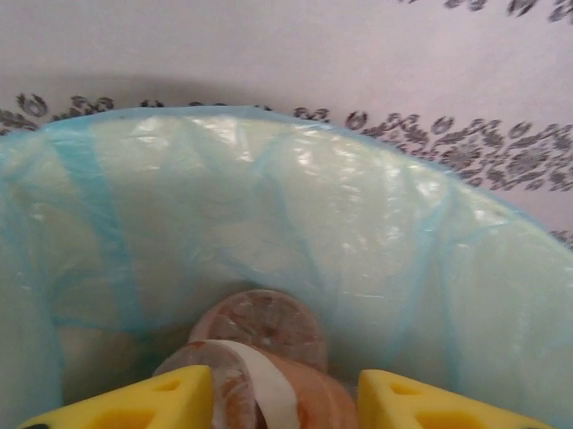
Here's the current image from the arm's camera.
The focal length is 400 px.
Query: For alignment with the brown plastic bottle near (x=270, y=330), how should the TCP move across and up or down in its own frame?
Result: Go 0.7 cm left and 3.5 cm down.
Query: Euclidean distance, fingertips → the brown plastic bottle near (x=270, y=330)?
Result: Distance from the fingertips to the brown plastic bottle near (x=270, y=330): 7.4 cm.
